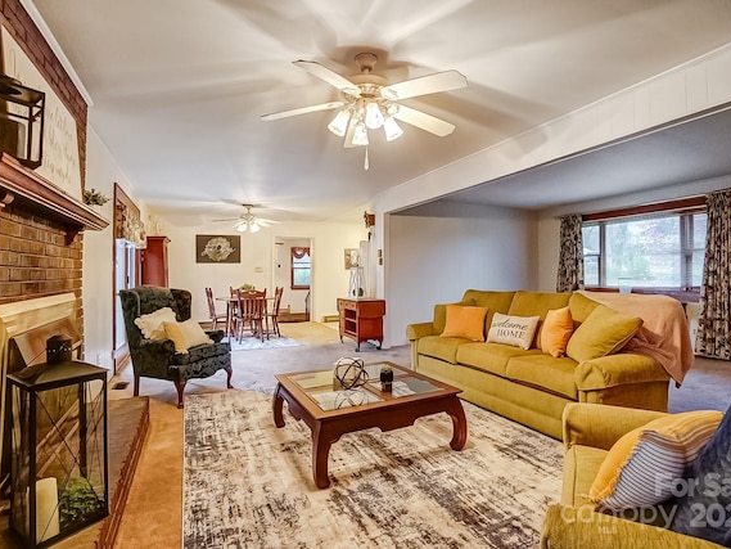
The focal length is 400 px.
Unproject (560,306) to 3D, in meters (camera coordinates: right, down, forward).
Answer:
(1.70, 0.28, 3.44)

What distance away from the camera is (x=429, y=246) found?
6438 millimetres

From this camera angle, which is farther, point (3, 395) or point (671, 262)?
point (671, 262)

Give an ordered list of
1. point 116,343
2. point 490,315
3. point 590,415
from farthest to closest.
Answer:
point 116,343
point 490,315
point 590,415

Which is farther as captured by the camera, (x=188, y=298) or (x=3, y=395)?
(x=188, y=298)

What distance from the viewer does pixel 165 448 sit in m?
2.70

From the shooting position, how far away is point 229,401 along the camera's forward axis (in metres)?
3.63

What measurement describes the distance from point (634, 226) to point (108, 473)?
22.9ft

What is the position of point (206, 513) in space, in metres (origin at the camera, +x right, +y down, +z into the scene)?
(-0.75, 1.13, 1.93)

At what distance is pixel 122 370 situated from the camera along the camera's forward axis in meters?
4.89

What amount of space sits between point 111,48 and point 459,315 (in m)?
3.36

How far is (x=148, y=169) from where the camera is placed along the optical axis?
478 cm

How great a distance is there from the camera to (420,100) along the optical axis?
9.28 feet

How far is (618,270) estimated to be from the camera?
6.33 metres

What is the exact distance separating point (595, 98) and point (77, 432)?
3616 mm

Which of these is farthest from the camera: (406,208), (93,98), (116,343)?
(406,208)

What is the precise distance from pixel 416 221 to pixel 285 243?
559 cm

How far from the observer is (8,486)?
168 centimetres

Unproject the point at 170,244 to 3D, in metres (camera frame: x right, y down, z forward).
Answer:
(-4.17, -0.63, 8.74)

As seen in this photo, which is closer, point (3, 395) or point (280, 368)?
point (3, 395)

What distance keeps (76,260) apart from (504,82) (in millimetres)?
3191

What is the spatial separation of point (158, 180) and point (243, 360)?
2.60m

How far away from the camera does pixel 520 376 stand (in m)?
2.90
